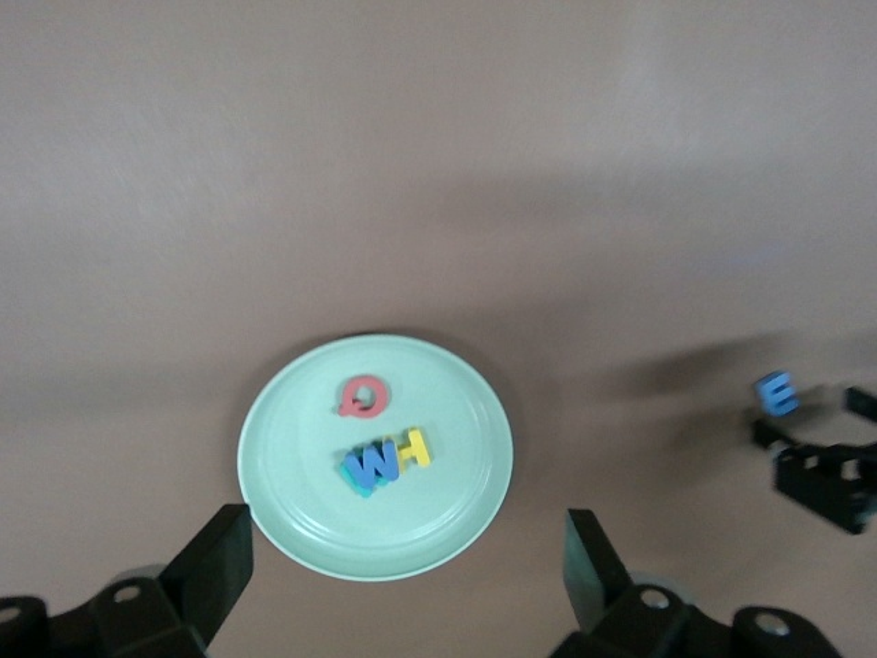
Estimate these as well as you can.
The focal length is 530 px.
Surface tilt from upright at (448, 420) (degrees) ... 87
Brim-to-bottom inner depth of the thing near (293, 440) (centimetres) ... 2.4
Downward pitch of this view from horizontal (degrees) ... 73
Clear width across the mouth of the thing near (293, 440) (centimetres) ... 19.1
